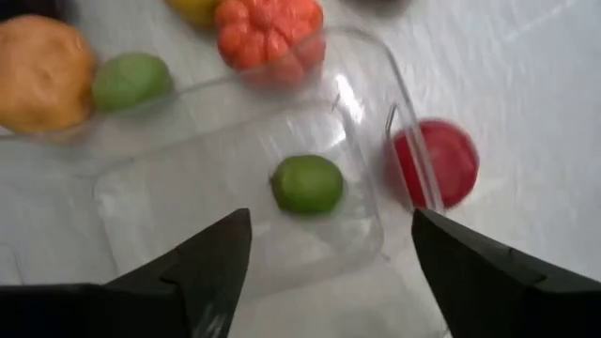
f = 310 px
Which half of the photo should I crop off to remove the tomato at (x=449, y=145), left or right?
right

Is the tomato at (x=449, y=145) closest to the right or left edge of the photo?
right

